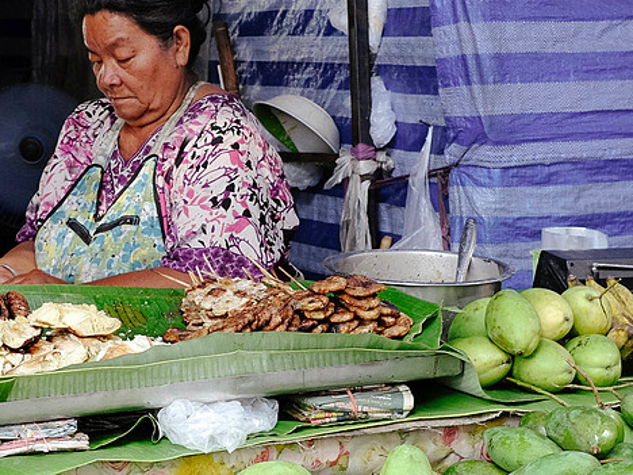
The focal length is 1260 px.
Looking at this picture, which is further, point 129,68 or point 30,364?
point 129,68

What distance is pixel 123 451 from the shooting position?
2.28 meters

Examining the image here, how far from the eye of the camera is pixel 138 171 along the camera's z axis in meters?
3.77

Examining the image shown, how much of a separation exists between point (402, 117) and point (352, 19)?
367 mm

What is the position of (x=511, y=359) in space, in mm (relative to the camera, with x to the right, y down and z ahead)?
(421, 264, 2772)

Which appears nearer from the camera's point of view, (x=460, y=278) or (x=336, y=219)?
(x=460, y=278)

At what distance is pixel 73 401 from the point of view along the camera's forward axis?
2.33 meters

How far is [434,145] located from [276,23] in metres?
0.96

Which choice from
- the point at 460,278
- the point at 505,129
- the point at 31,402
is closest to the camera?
the point at 31,402

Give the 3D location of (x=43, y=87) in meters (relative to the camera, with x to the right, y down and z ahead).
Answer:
(-1.23, -0.68, 5.68)

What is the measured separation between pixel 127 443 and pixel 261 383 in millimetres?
290

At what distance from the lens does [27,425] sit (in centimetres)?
230

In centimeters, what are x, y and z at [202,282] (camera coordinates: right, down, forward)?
(-28, 11, 305)

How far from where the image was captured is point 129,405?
237 centimetres

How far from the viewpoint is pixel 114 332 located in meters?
2.67

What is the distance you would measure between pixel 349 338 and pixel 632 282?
0.98 meters

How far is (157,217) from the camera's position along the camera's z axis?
3.68m

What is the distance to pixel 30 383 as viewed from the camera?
2.27 metres

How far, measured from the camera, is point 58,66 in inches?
225

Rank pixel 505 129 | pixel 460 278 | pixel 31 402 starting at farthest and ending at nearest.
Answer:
pixel 505 129, pixel 460 278, pixel 31 402

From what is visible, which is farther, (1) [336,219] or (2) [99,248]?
(1) [336,219]

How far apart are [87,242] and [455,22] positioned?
1.27 m

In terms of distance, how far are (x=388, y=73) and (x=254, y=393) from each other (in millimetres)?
1960
